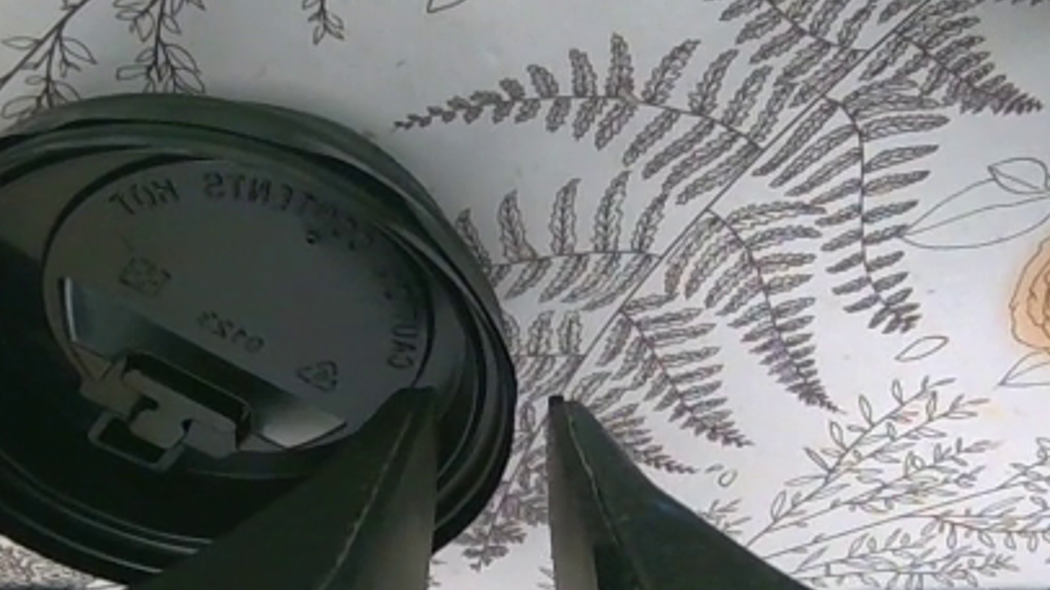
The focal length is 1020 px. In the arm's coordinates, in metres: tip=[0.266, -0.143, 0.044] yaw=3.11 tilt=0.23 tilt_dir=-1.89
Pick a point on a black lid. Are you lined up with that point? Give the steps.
Black lid: pixel (133, 319)
Where the gripper would land: (488, 398)
Gap right in the image ≈ -0.053 m
Gap up in the image ≈ 0.008 m
Image right, in the arm's axes = (cos(yaw), sin(yaw)) = (cos(3.11), sin(3.11)) = (-1.000, 0.032)
Image up, in the arm's axes = (-sin(yaw), cos(yaw)) = (-0.032, -1.000)
Move = gap right × image right + gap up × image up = -0.053 × (-1.000, 0.032) + 0.008 × (-0.032, -1.000) = (0.053, -0.010) m
Goal = tip + move = (0.266, -0.143) + (0.053, -0.010) = (0.319, -0.153) m
Length of the move = √(0.053² + (-0.010)²) = 0.054 m
Lined up (within 0.02 m)? 0.054 ≥ 0.02, so no
